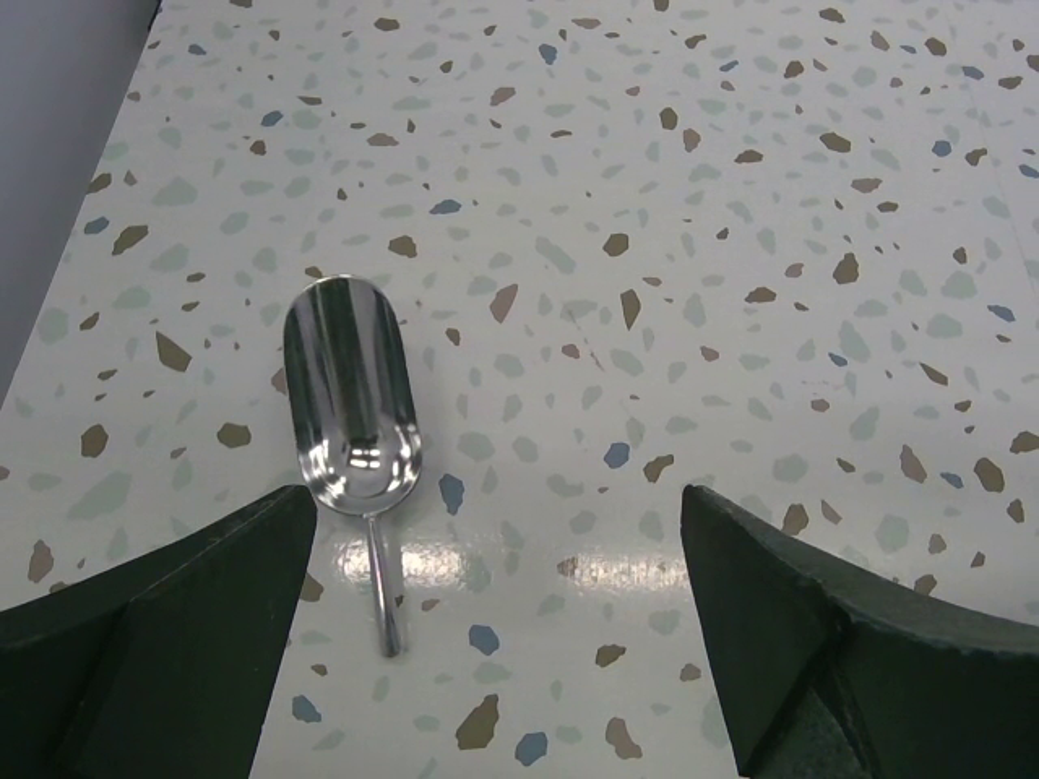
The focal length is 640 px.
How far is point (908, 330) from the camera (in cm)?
36.6
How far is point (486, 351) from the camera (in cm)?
36.0
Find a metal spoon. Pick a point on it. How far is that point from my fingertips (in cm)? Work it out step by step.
Where the fingertips would meet: pixel (494, 499), depth ≈ 14.8 cm
Metal spoon: pixel (359, 445), depth ≈ 29.4 cm
Ahead = object depth - fingertip depth = 29.4 - 14.8 = 14.6 cm
Right of the fingertips ≈ -7.1 cm
Down from the fingertips ≈ -0.1 cm
Straight-line distance = sqrt(ahead^2 + right^2 + down^2) = sqrt(14.6^2 + (-7.1)^2 + (-0.1)^2) = 16.2 cm
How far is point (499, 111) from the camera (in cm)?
43.2
